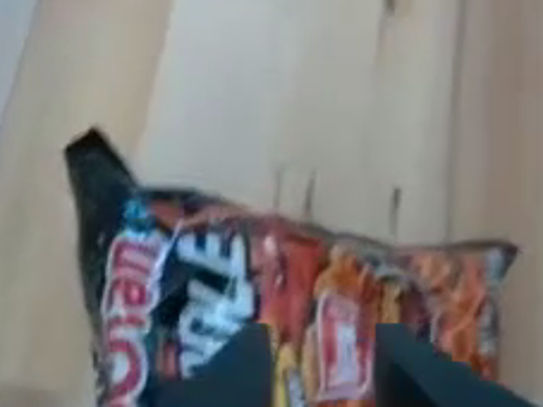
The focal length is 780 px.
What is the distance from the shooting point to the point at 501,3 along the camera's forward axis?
0.900 feet

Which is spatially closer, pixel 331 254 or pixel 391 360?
pixel 391 360

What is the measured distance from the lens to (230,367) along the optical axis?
89mm

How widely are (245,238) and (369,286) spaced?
0.103 feet

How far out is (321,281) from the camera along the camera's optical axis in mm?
175

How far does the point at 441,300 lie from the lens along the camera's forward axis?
0.618 ft

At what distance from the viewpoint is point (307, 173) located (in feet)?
0.801

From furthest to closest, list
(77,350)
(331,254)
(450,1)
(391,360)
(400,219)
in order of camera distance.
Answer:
(450,1), (400,219), (77,350), (331,254), (391,360)

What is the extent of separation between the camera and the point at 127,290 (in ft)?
0.557

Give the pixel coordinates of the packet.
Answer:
(290,365)

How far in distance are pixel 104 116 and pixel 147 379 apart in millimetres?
110

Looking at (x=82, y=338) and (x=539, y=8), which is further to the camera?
(x=539, y=8)

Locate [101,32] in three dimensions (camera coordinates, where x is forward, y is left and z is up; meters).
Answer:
(0.260, 0.057, 0.057)

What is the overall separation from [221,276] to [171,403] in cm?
9.3

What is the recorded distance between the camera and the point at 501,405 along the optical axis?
78 millimetres

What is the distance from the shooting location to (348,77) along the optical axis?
0.259 metres

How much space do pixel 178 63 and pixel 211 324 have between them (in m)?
0.116

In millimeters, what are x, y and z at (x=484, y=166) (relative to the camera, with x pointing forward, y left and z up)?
(249, -67, 12)
